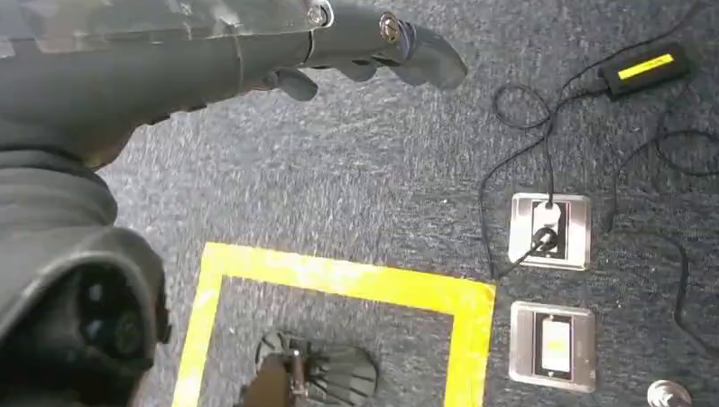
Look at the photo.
How far away from the viewer does the spot at pixel (521,290) sit (meters)? No need to be exact.
0.58 m.

Next, the distance between the spot at pixel (634,247) and the spot at pixel (219,254). (in meters) No need to be exact.
0.73 m.

What's the depth to the spot at pixel (522,208) (meters)? No need to be exact.
0.60 m.

What is the distance between the camera and the spot at pixel (596,1) (meters)? No need to be exact.
0.62 m.

closest to cam between the spot at pixel (655,186) and the spot at pixel (219,254)?
The spot at pixel (655,186).

Where along the depth axis is the spot at pixel (631,183), counting from the camera (meters)? No need to be exact.
0.56 m.

